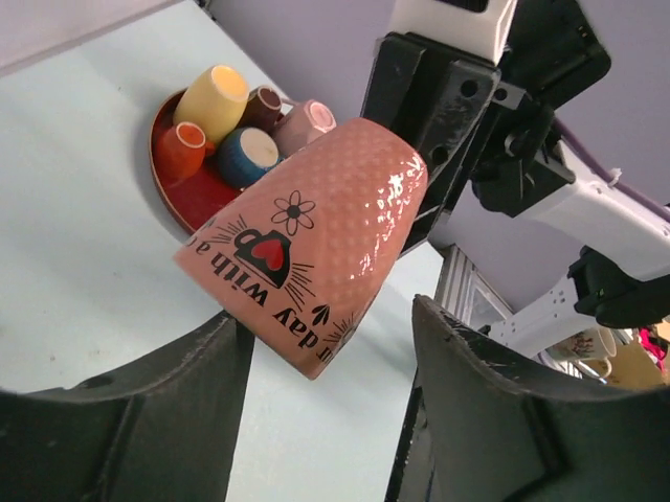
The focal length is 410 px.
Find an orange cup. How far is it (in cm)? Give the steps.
Position in the image: (182, 146)
Endpoints: (160, 171), (201, 131)
Apparent size = sqrt((201 - 160)^2 + (171 - 131)^2) = 57 px
Actual size ≈ 7.6 cm
Distance from the camera = focal length * actual size / apparent size = 410 * 7.6 / 57 = 54.7 cm
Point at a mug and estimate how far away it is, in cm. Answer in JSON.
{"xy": [296, 256], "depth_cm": 13.0}
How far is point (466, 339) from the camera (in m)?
0.099
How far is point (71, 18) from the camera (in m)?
0.499
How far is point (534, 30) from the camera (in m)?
0.237
